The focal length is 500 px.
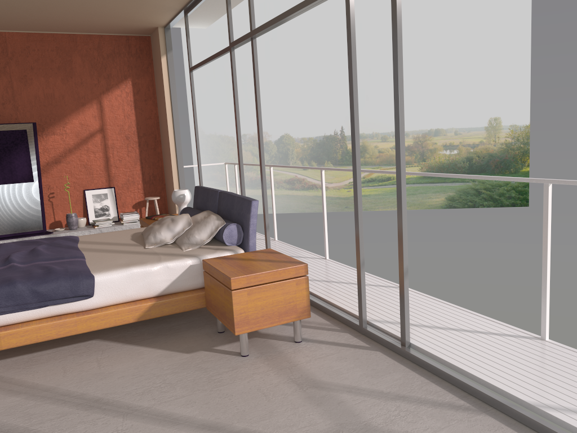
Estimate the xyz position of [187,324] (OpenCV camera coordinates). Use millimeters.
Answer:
(-805, 864, 4001)

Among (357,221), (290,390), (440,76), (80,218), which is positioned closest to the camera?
(290,390)

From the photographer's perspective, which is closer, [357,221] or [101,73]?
[357,221]

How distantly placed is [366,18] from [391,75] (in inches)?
111

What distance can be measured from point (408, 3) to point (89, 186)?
19.0 metres

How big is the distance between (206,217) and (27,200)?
397 cm

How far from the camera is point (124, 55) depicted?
7785 mm

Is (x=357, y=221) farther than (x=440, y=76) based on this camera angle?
No

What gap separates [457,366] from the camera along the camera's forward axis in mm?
2860

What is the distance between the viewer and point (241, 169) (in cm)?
536

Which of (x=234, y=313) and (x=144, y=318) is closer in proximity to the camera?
(x=234, y=313)

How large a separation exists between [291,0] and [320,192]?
9082 mm

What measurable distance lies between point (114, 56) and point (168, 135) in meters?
1.50

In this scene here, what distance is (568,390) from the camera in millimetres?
2531

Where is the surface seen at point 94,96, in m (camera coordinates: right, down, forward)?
(-2.97, -1.84, 7.66)

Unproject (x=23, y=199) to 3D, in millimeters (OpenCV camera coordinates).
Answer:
(-3701, -240, 6991)

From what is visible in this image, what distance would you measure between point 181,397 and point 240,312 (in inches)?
25.0

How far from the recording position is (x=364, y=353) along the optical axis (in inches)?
129

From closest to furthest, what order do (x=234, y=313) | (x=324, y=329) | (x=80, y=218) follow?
1. (x=234, y=313)
2. (x=324, y=329)
3. (x=80, y=218)

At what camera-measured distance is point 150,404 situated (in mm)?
2800

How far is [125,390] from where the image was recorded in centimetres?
298

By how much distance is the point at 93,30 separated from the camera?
24.1 ft

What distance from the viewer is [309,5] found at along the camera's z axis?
12.1 feet
